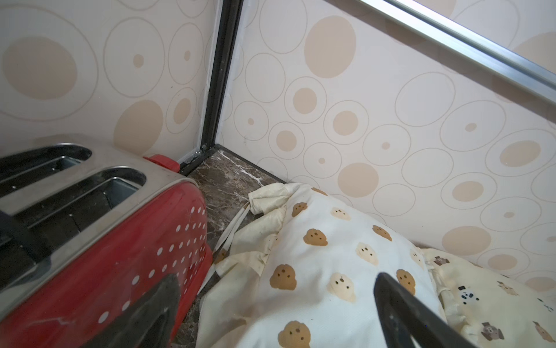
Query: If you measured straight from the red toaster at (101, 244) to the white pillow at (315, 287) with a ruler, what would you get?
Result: approximately 23.9 cm
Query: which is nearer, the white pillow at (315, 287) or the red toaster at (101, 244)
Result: the red toaster
